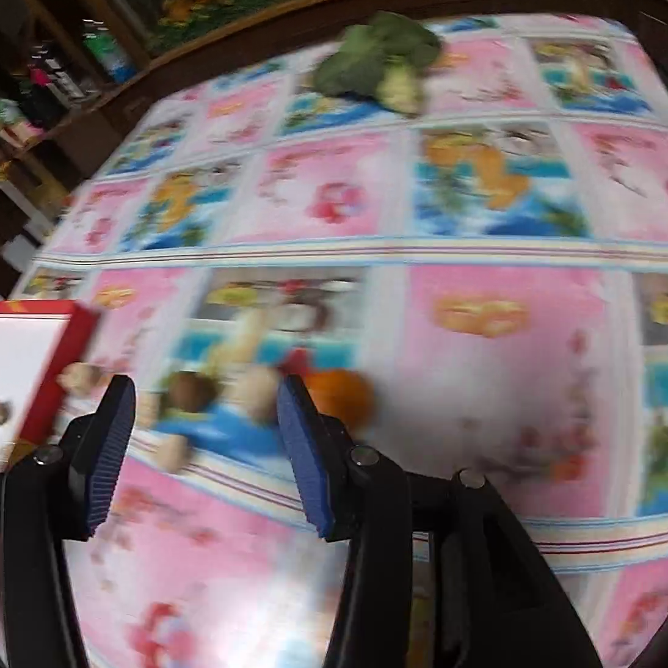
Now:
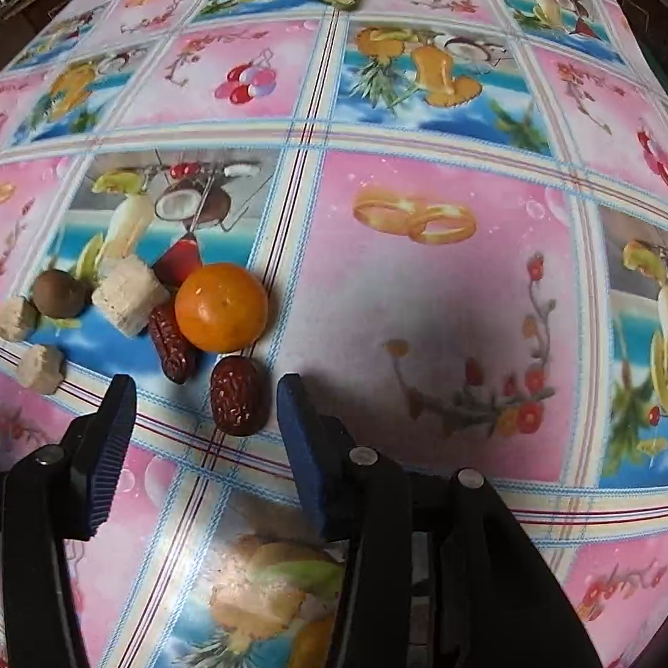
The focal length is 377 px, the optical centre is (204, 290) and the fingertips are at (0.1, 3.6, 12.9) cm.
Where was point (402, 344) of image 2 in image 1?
[473, 421]
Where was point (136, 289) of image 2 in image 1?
[262, 390]
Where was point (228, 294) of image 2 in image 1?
[337, 391]
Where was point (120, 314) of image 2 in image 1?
[250, 410]
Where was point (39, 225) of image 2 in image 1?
[163, 330]
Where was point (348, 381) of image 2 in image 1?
[432, 454]
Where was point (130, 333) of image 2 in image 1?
[261, 426]
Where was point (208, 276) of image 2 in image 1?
[320, 377]
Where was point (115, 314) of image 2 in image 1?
[246, 410]
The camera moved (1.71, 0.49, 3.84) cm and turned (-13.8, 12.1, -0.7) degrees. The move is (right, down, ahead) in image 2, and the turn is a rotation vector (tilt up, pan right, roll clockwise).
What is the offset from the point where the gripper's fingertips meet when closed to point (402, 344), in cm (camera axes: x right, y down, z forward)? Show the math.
Match in image 1: (473, 421)
Lens distortion: too large to triangulate
Depth by eye ≈ 11.8 cm
Right of the camera ≈ 6.9 cm
Down from the camera ≈ 1.9 cm
Offset = (right, down, depth) - fingertips = (6.9, 1.9, 11.8) - (0.1, 3.6, 12.9) = (6.8, -1.7, -1.1) cm
Would the fingertips close on that exact spot? no
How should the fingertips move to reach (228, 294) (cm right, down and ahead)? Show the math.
Match in image 1: (337, 391)
Lens distortion: too large to triangulate
Depth by eye ≈ 12.2 cm
Right of the camera = (x - centre x) × depth / focal length = (228 - 204) × 12.2 / 377 = 0.8 cm
Down from the camera = (y - centre y) × depth / focal length = (294 - 290) × 12.2 / 377 = 0.1 cm
Offset = (right, down, depth) - fingertips = (0.8, 0.1, 12.2) - (0.1, 3.6, 12.9) = (0.7, -3.5, -0.7) cm
Would the fingertips close on that exact spot? no
